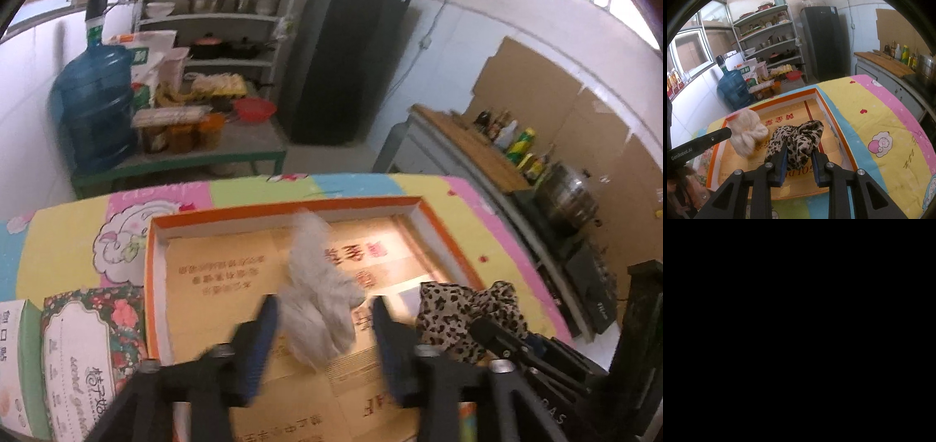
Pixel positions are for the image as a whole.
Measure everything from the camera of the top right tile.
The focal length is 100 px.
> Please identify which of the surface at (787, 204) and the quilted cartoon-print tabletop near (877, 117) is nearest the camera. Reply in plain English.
That's the surface at (787, 204).
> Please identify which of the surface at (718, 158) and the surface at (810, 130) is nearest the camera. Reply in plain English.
That's the surface at (810, 130).
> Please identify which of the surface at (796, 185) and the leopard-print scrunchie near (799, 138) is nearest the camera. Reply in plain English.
That's the leopard-print scrunchie near (799, 138).
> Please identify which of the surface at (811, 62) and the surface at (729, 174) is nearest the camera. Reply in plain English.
That's the surface at (729, 174).
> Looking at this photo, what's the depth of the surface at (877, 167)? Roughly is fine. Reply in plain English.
That's 12cm.
